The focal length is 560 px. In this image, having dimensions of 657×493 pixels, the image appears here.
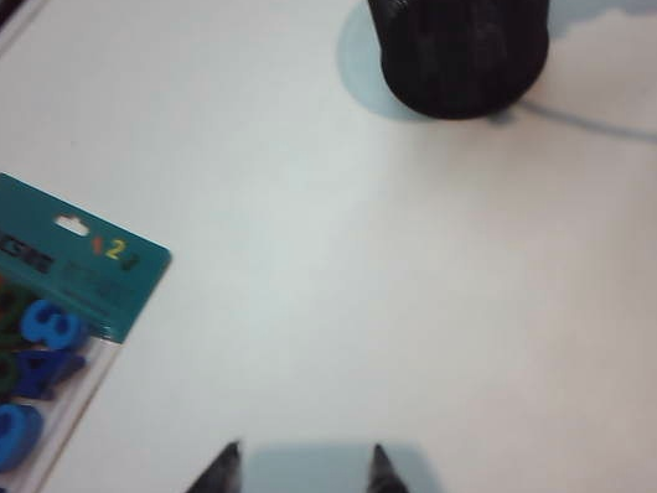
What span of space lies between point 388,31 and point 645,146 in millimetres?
124

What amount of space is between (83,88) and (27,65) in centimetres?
5.1

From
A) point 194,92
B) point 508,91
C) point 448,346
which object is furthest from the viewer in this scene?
point 194,92

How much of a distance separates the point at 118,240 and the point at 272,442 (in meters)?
0.133

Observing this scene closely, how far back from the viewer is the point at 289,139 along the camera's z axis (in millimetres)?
294

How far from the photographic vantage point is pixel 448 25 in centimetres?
21.6

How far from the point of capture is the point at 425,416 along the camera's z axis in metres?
0.230

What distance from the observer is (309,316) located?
25.8cm

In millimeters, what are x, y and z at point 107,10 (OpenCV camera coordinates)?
(-139, -149, 363)

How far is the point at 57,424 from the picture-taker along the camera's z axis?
273mm

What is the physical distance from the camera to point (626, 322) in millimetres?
221

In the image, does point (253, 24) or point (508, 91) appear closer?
point (508, 91)

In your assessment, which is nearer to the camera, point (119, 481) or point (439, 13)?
point (439, 13)

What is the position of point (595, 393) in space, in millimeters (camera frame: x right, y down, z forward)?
(104, 57, 215)

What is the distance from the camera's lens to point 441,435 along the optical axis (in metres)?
0.226

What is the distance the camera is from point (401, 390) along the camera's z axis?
236 mm

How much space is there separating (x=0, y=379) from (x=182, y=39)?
8.16 inches

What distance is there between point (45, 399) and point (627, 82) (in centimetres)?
31.0

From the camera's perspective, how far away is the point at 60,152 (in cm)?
33.2

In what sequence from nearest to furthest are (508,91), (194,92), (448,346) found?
(448,346), (508,91), (194,92)

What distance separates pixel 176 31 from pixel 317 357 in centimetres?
21.7

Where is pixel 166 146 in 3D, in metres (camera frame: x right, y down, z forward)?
(-0.088, -0.055, 0.313)

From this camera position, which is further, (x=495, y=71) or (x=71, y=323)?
(x=71, y=323)
